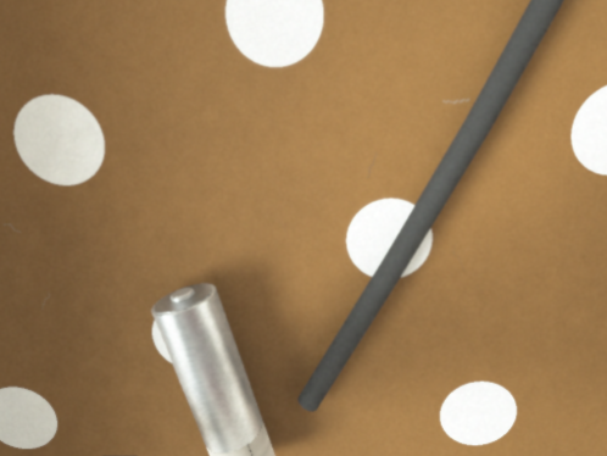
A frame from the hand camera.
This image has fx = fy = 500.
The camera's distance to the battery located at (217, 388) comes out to eleven centimetres.
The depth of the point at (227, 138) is eleven centimetres.
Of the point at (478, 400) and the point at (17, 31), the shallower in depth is the point at (17, 31).
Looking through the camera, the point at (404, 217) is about eleven centimetres away.
